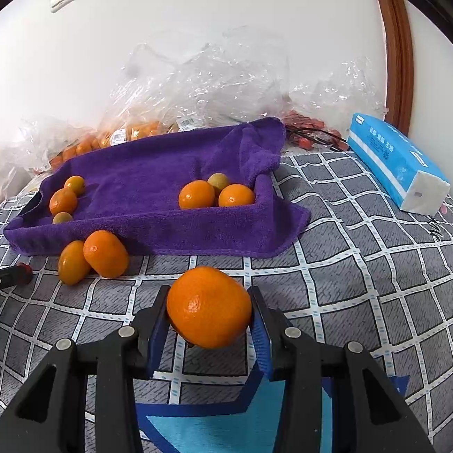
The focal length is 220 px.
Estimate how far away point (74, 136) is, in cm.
38.7
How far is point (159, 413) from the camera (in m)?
0.086
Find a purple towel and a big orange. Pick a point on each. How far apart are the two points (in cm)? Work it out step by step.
Purple towel: pixel (135, 181), depth ≈ 27.2 cm
Big orange: pixel (208, 307), depth ≈ 9.0 cm
Offset across the image ≈ 14.6 cm
Depth offset = 27.2 - 9.0 = 18.2 cm
Total distance = √(offset across the image² + depth offset²) = √(14.6² + 18.2²) = 23.3 cm
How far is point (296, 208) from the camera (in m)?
0.185
